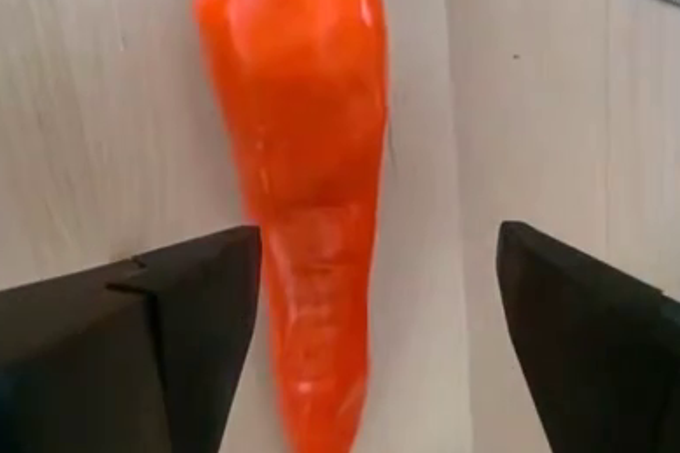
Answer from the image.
- the orange carrot ahead of fingertips along the approach axis: 1.5 cm
- the orange carrot lateral side relative to the gripper: left
